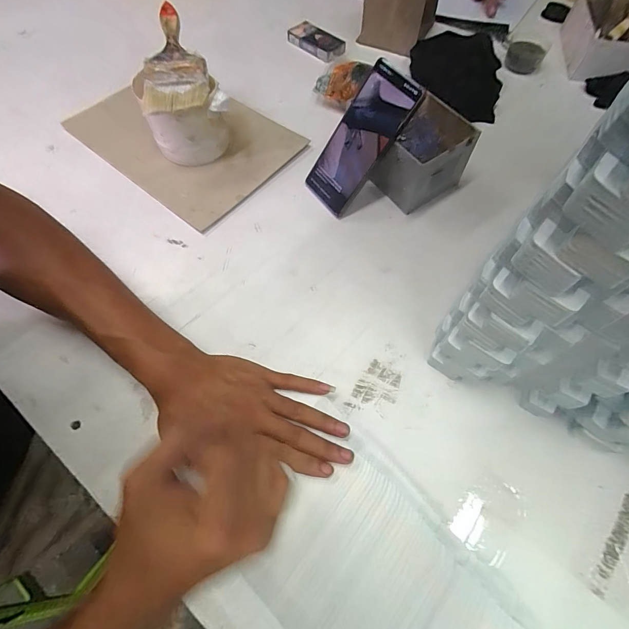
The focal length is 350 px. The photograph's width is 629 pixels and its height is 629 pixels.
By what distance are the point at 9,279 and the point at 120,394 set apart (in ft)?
0.456

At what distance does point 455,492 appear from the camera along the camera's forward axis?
12.31 inches

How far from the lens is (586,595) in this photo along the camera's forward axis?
0.935ft

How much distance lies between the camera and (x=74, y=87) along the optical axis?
589 millimetres

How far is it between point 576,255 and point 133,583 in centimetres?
29.8

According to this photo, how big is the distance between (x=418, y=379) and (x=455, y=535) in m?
0.136

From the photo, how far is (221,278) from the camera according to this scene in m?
0.420

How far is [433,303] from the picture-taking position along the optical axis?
1.347ft

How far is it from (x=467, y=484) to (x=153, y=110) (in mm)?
521

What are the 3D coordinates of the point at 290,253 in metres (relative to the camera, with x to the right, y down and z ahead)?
(-0.030, -0.075, 0.436)

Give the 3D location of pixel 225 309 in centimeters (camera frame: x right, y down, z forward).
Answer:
(-10.0, -0.6, 40.2)

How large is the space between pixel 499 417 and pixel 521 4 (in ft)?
2.702

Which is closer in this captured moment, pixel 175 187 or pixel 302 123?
pixel 175 187

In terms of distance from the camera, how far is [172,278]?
420mm

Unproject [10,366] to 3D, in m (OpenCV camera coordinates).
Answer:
(-0.316, 0.054, 0.373)

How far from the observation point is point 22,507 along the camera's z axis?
1.220 feet

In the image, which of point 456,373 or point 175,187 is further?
point 175,187

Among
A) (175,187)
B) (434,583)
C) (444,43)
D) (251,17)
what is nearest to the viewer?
(434,583)

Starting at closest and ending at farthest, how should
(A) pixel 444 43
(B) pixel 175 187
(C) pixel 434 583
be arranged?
1. (C) pixel 434 583
2. (B) pixel 175 187
3. (A) pixel 444 43

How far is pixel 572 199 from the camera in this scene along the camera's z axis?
0.167 metres

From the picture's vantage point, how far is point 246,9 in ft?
2.270

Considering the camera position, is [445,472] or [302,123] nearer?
[445,472]

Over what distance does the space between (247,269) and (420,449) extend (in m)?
0.269
